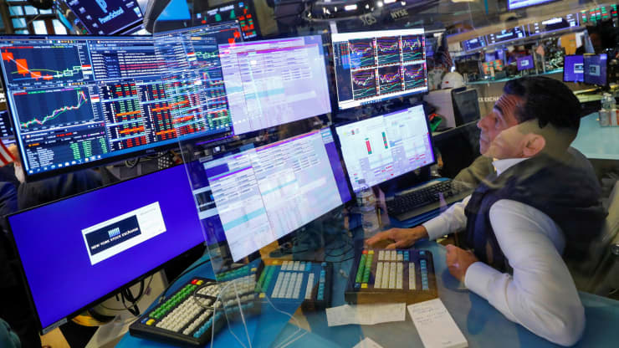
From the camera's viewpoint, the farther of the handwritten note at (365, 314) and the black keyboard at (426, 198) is the black keyboard.
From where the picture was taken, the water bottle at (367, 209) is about 1.5 meters away.
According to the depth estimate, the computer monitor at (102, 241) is 1.2 meters from the camera.
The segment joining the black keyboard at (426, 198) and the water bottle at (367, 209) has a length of 0.2 meters.
